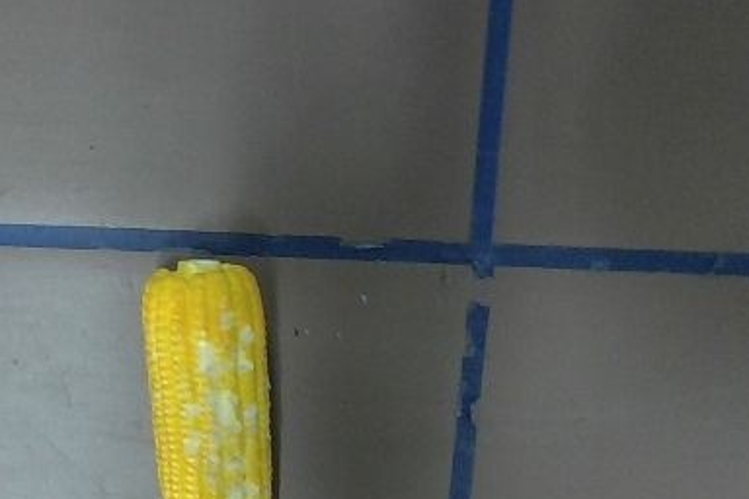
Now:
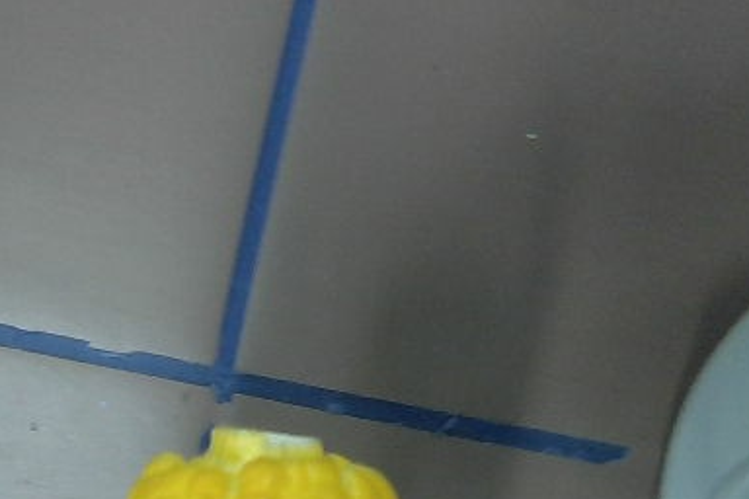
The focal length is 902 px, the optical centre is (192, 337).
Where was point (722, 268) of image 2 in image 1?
out of view
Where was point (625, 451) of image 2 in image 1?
out of view
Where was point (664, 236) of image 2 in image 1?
out of view
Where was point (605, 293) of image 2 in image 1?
out of view
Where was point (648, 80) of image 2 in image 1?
out of view
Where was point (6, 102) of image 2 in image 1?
out of view
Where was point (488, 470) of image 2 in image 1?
out of view
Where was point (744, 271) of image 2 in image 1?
out of view
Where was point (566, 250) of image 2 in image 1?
out of view
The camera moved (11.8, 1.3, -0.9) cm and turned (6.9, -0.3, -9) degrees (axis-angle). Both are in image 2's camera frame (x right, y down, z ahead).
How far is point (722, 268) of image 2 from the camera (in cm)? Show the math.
Same point in image 1: out of view, so can't triangulate
Depth: about 39.7 cm
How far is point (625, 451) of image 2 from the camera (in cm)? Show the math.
Same point in image 1: out of view, so can't triangulate
Depth: about 40.6 cm
